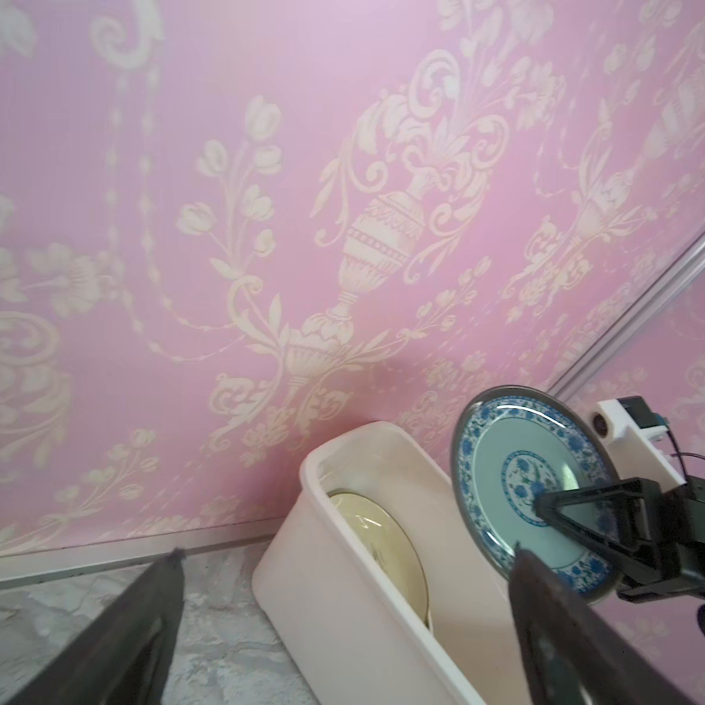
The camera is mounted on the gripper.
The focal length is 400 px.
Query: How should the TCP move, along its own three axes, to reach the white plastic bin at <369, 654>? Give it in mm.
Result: right 23 mm, down 314 mm, forward 146 mm
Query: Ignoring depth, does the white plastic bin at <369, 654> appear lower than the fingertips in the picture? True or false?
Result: true
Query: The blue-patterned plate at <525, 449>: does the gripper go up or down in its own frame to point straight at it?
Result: down
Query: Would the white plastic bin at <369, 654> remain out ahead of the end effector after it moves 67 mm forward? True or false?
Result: true
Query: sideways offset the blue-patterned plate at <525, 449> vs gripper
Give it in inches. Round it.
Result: right 6 in
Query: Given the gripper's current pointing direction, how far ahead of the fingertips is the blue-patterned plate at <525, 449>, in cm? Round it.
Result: 19 cm
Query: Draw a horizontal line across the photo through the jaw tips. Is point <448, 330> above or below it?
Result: above
